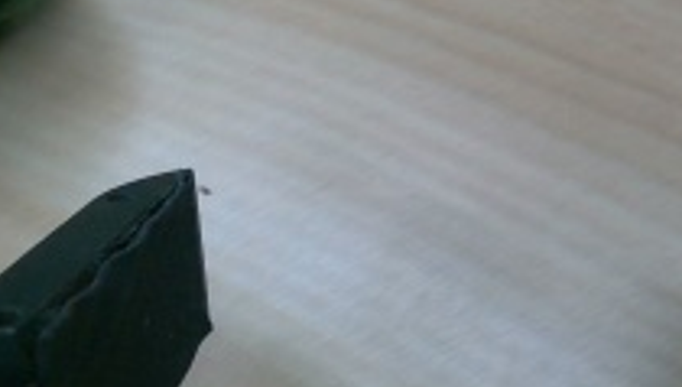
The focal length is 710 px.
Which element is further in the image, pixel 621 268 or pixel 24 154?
pixel 24 154

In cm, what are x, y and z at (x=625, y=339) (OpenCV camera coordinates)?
(4.8, 2.5, 11.5)

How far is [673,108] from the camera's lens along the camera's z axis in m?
0.130

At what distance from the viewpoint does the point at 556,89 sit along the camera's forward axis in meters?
0.136

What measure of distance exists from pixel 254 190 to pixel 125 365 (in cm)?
6.4

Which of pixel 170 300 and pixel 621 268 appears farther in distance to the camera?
pixel 621 268

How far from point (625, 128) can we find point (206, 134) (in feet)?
0.269

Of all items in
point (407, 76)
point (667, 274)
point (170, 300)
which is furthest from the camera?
point (407, 76)

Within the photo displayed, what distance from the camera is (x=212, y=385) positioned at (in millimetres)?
124

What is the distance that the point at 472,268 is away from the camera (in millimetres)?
125

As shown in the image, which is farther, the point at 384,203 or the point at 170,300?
the point at 384,203

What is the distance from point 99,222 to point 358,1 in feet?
0.292

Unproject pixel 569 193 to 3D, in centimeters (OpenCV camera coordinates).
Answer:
(4.3, 0.0, 12.7)

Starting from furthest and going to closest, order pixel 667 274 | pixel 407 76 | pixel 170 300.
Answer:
pixel 407 76 → pixel 667 274 → pixel 170 300

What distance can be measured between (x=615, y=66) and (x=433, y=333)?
65mm

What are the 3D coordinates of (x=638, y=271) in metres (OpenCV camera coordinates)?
(0.052, 0.014, 0.119)

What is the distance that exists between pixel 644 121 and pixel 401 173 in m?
0.049

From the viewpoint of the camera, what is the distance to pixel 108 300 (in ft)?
0.240

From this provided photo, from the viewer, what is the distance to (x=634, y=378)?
0.370 feet

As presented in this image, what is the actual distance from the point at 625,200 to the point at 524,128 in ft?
0.077

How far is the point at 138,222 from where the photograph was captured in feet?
0.267

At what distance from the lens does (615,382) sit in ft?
0.371

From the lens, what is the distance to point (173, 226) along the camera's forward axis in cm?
8.7
